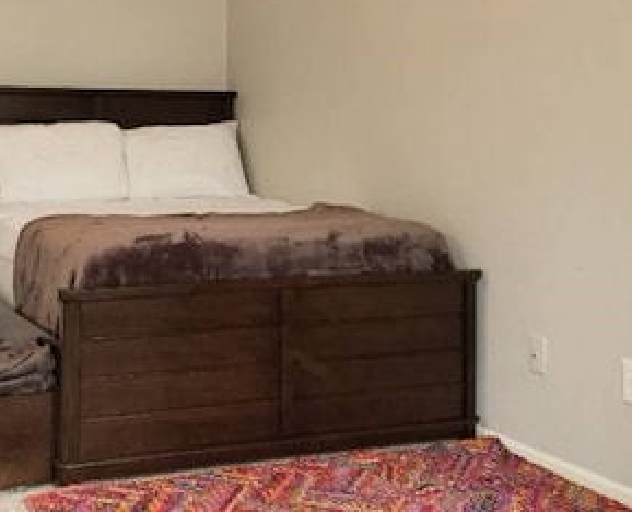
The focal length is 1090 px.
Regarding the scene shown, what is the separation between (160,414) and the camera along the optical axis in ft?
10.4

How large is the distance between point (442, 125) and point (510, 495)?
1244mm

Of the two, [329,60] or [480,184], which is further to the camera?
[329,60]

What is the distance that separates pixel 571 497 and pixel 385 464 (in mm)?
530

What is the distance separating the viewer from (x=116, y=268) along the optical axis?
311 cm

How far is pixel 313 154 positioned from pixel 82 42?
4.12 feet

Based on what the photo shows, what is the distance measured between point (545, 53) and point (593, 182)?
16.6 inches

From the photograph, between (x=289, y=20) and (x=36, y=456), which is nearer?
(x=36, y=456)

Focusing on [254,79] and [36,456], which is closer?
[36,456]

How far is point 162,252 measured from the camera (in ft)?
10.5

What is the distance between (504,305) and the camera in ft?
11.5

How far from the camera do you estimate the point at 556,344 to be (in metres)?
3.29

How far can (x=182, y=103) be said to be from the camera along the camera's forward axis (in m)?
5.02

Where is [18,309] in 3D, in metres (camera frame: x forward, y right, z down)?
(3.54, -0.97, 0.17)

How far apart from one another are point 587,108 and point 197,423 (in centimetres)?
143

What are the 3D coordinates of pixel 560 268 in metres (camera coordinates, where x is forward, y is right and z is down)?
(3.25, 0.70, 0.03)

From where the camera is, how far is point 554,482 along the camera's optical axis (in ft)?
10.5

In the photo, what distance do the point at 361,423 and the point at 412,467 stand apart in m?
0.24

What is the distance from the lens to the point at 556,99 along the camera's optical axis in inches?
126

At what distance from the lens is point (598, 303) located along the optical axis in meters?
3.12

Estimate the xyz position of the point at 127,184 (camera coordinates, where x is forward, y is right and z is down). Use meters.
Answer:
(4.56, -0.79, -0.30)
